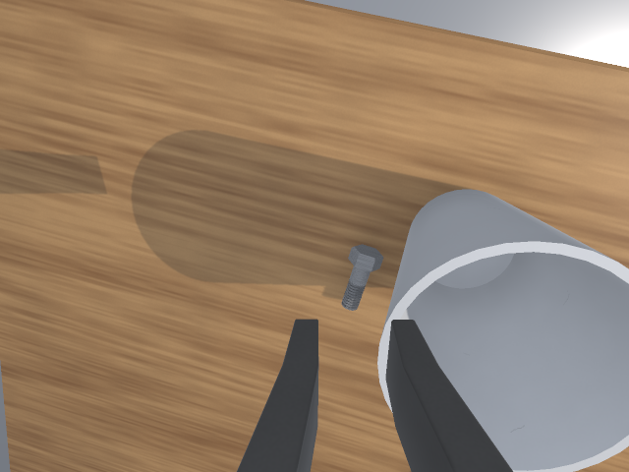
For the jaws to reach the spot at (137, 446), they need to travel 146 millimetres to the left, 211 millimetres down and 135 millimetres forward.
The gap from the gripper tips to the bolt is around 120 millimetres.
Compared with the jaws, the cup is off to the right.
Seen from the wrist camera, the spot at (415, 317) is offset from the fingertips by 34 millimetres to the right.
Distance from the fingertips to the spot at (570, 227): 161 millimetres.
